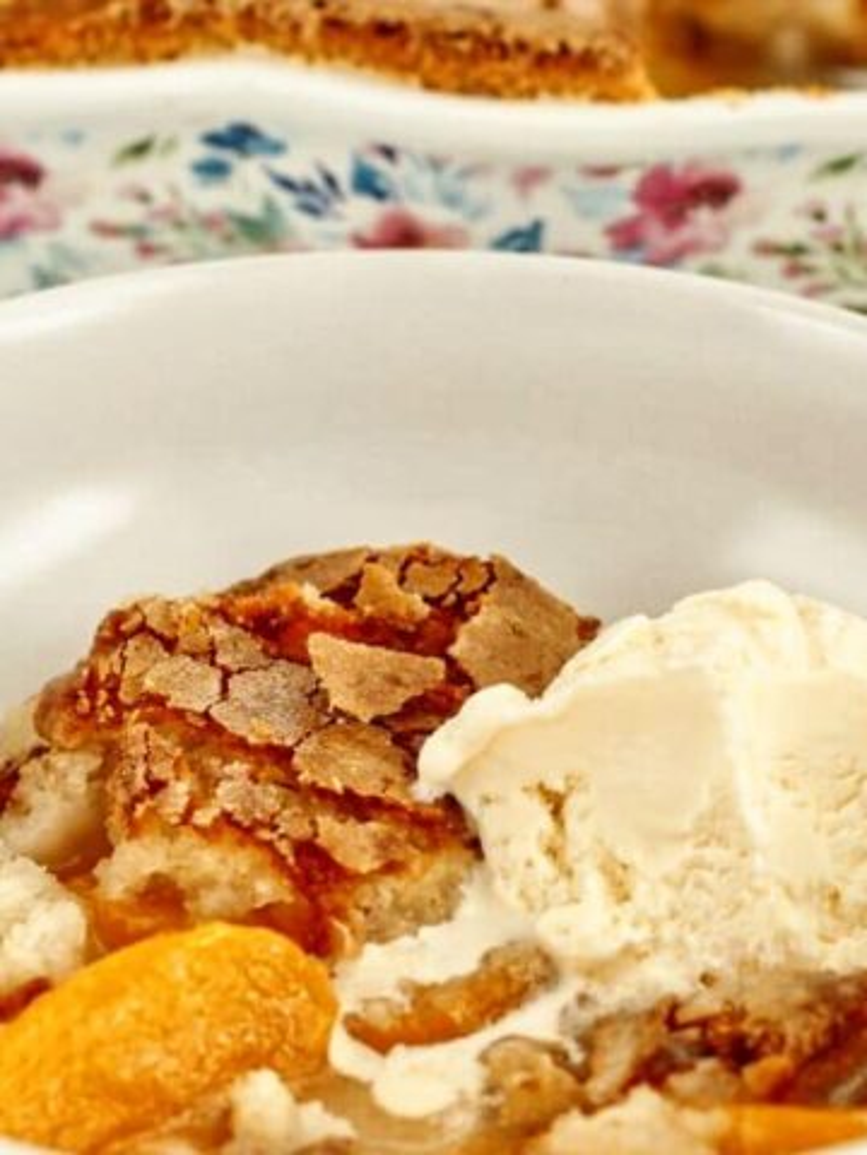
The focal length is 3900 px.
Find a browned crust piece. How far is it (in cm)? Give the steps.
Pixel: (295, 735)
Edges: (97, 840), (564, 605)
Size in the image = √((564 - 97)² + (840 - 605)²) = 523 px
True size ≈ 5.8 cm
Distance = focal length × true size / size in the image = 3900 × 5.8 / 523 = 43.3 cm
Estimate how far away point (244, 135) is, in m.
0.572
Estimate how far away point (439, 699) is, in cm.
43.7
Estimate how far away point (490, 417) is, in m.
0.487
